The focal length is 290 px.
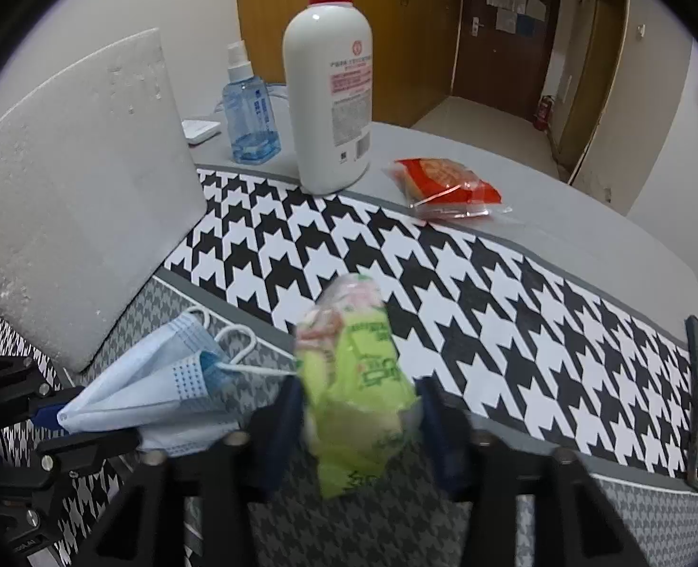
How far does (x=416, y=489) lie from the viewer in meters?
0.098

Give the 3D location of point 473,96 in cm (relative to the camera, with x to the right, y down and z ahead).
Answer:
(146.0, -228.5, 273.9)

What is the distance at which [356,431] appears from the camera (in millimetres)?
86

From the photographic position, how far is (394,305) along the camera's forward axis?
15.6cm

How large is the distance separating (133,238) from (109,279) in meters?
0.030

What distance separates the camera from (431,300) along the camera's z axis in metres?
0.157

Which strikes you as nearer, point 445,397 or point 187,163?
point 445,397

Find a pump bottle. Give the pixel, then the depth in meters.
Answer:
(329,92), 0.155 meters

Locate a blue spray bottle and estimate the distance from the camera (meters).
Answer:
[251, 117], 0.234 meters

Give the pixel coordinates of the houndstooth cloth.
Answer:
[499, 316]

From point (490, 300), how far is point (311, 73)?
0.175 metres

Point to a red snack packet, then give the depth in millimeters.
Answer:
(444, 183), 189 millimeters

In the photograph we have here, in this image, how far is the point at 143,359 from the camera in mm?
97

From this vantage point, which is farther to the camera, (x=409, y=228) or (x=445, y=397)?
(x=409, y=228)

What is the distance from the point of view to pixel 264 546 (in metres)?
0.082

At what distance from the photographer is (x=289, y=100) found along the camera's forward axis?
0.167 meters

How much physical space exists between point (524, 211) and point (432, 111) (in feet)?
9.174

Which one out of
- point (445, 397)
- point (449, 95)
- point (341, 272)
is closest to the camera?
point (445, 397)

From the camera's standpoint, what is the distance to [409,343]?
142 millimetres

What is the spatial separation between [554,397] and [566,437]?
0.023 metres

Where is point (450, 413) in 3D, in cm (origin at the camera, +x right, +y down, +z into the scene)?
(3.4, 4.4, 8.8)
